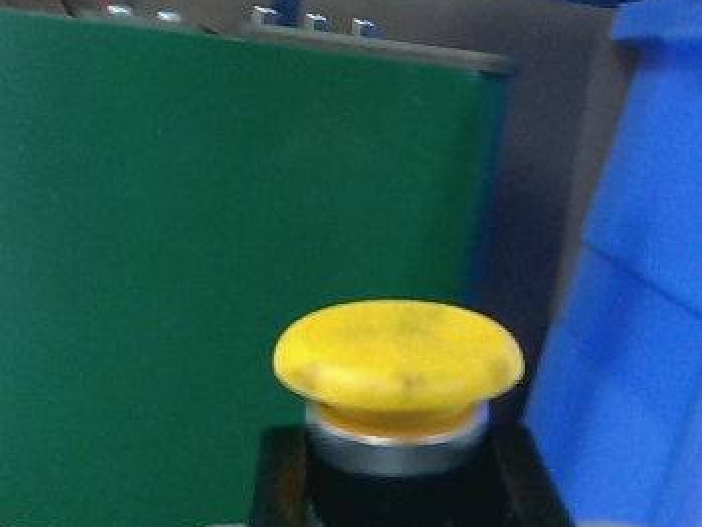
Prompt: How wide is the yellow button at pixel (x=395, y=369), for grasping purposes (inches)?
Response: 1.6 in or so.

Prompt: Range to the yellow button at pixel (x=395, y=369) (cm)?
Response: The camera is 14.5 cm from the yellow button at pixel (x=395, y=369).

